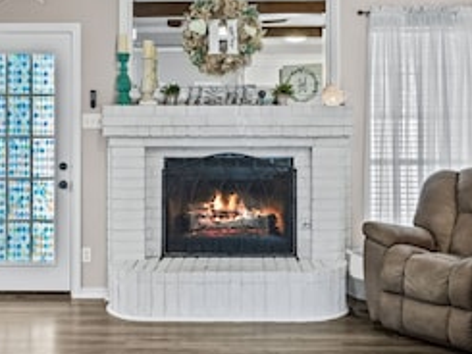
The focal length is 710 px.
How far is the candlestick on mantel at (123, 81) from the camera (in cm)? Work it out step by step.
Edge pixels: (123, 51), (123, 105)
Real size ≈ 39.6 cm
Size in the image = 105 - 51 = 54 px
Depth = focal length × real size / size in the image = 710 × 39.6 / 54 = 520.7 cm
